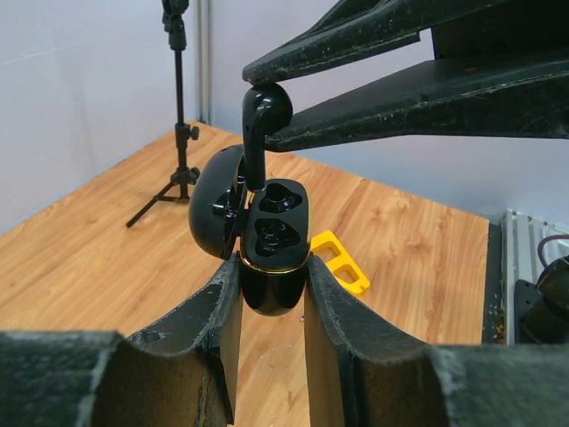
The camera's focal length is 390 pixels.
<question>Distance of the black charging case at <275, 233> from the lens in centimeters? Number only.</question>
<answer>12.5</answer>
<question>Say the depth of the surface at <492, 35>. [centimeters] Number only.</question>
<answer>11.8</answer>
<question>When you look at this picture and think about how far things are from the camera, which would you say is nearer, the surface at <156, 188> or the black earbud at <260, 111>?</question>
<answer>black earbud at <260, 111></answer>
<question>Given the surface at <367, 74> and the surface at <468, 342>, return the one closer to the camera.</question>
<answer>surface at <468, 342></answer>
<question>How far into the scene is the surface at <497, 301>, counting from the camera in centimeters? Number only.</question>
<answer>61.3</answer>
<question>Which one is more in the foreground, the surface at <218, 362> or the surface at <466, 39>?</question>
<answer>surface at <218, 362></answer>
